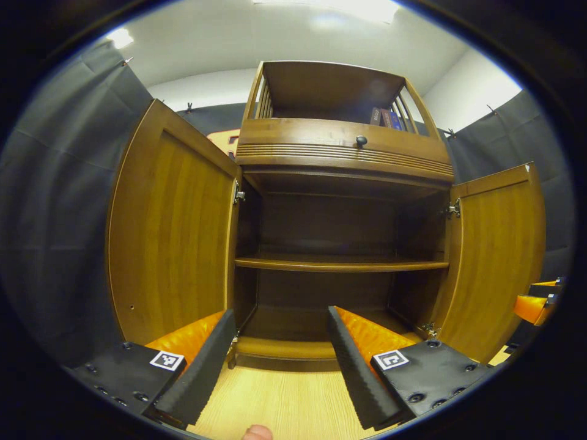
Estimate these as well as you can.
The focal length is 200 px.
Which one is less deep in the scene, the shoe cabinet @ (342, 244) or the point at (197, 128)? shoe cabinet @ (342, 244)
Guess how far the point at (145, 158) is from the lens. [millimeters] 165
Where along the depth axis is the point at (301, 92), counting from the camera (millimeters)? 722
Depth check: which is nearer the camera, the point at (370, 326) or the point at (217, 83)? point at (370, 326)
Please estimate how far the shoe cabinet @ (342, 244) lies from the point at (370, 326). [millimeters] 660
